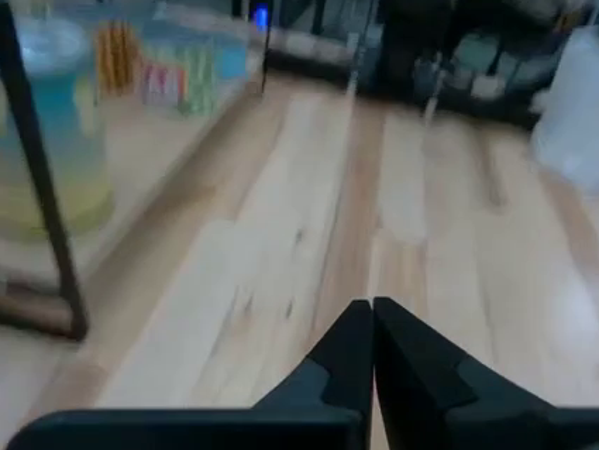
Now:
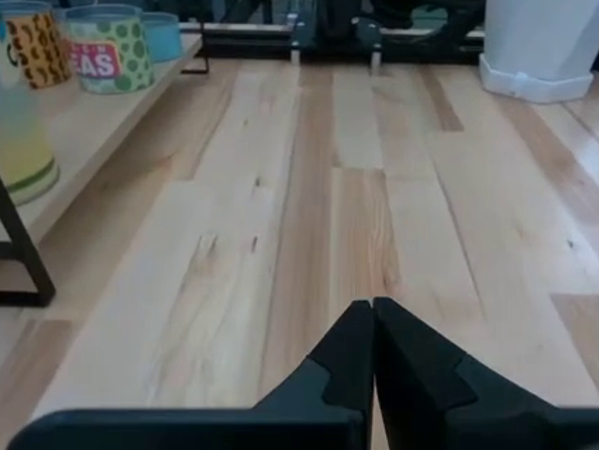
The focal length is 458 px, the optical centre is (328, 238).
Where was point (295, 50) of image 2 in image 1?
[352, 81]
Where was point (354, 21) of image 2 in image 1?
[416, 64]
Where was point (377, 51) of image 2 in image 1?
[433, 98]
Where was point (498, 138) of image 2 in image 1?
[540, 227]
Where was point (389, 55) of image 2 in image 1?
[445, 105]
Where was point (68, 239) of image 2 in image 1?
[108, 267]
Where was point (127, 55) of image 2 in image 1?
[194, 79]
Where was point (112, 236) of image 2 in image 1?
[151, 272]
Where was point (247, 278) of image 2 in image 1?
[278, 349]
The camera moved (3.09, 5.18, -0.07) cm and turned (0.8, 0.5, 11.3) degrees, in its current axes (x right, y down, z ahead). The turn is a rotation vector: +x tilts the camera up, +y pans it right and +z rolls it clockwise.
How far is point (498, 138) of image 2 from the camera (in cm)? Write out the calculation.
Match in image 1: (540, 227)
Lens distortion: small
With the camera's turn undone = (540, 227) rotated by (-0.8, -0.5, -11.3) degrees = (529, 193)
Shift in y = 193 − 138 = 55 px
Pixels from centre = 193 − 238 = -45 px
Depth = (focal length × move down − pixels from centre × move ahead) ÷ shift = (458 × 5.18 − (-45) × (-0.07)) ÷ 55 = (2372.44 − 3.15) ÷ 55 = 2369.29 ÷ 55 = 43.1 cm
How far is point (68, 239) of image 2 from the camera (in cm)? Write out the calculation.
Match in image 1: (108, 267)
Lens distortion: small
With the camera's turn undone = (108, 267) rotated by (-0.8, -0.5, -11.3) degrees = (113, 317)
Shift in y = 317 − 239 = 78 px
Pixels from centre = 317 − 238 = 79 px
Depth = (focal length × move down − pixels from centre × move ahead) ÷ shift = (458 × 5.18 − 79 × (-0.07)) ÷ 78 = (2372.44 − (-5.53)) ÷ 78 = 2377.97 ÷ 78 = 30.5 cm
